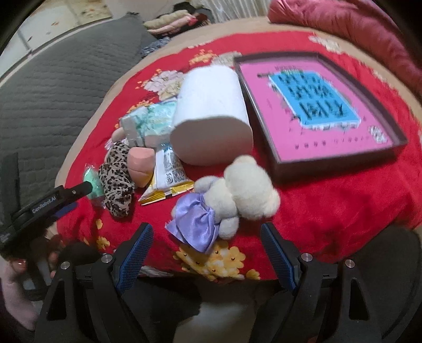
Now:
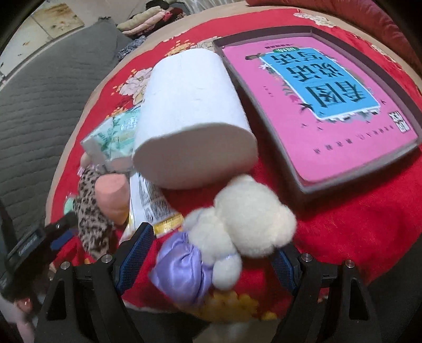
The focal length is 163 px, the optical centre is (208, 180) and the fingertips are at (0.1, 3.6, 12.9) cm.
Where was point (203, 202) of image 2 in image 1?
[212, 173]
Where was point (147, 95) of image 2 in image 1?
[183, 93]
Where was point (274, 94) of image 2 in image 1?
[273, 107]
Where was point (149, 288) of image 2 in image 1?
[167, 236]
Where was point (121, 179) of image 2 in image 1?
[151, 151]
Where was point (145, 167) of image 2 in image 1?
[177, 140]
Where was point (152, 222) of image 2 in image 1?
[170, 184]
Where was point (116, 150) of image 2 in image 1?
[151, 129]
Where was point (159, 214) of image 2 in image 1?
[178, 178]
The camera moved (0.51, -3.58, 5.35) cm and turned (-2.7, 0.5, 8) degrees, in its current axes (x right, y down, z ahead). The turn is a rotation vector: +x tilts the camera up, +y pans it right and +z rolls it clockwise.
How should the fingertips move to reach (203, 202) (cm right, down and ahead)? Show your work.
In image 1: (212, 173)
Lens distortion: small
Without the rotation = (212, 173) rotated by (2.7, -0.5, -8) degrees = (209, 165)
Parallax in y = 165 - 202 = -37 px
Pixels from centre = 165 - 180 = -15 px
Depth = (focal length * move down - pixels from centre * move ahead) / parallax = (163 * (-3.58) - (-15) * 5.35) / (-37) = (-583.54 - (-80.25)) / (-37) = -503.29 / (-37) = 13.6 cm
Right of the camera = (x - centre x) * depth / focal length = (203 - 208) * 13.6 / 163 = -0.4 cm
Down from the camera = (y - centre y) * depth / focal length = (202 - 180) * 13.6 / 163 = 1.8 cm
Offset = (right, down, depth) - fingertips = (-0.4, 1.8, 13.6) - (0.1, 3.6, 12.9) = (-0.5, -1.8, 0.7) cm
Between the fingers? maybe
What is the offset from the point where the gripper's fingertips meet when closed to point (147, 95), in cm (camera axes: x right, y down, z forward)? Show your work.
In image 1: (183, 93)
Lens distortion: too large to triangulate
Depth: about 11.5 cm
Right of the camera: about -5.1 cm
Down from the camera: about -7.1 cm
Offset = (right, down, depth) - fingertips = (-5.1, -7.1, 11.5) - (0.1, 3.6, 12.9) = (-5.2, -10.7, -1.4) cm
Between the fingers? no
